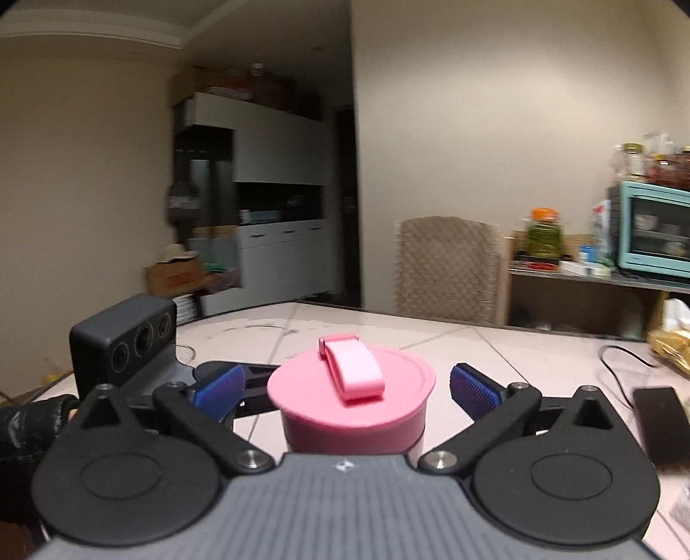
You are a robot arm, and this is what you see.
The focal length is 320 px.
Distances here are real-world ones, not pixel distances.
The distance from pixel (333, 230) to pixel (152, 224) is 6 ft.
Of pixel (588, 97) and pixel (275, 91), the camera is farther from pixel (275, 91).
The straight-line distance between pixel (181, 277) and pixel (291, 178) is 5 ft.
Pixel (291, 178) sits 9 ft from the camera.
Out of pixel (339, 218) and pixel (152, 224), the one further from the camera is pixel (339, 218).
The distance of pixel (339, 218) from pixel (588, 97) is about 9 ft.
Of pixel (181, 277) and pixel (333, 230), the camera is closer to pixel (181, 277).
